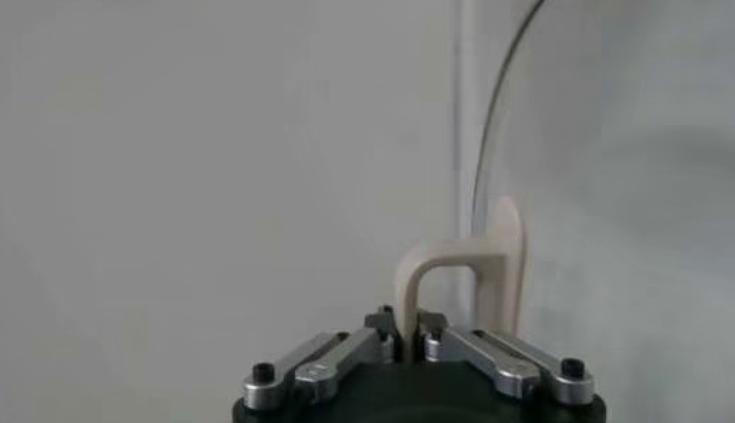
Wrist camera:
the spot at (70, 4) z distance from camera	21 inches
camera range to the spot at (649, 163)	9 inches
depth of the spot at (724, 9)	7 inches
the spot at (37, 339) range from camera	24 inches
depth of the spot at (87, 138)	22 inches
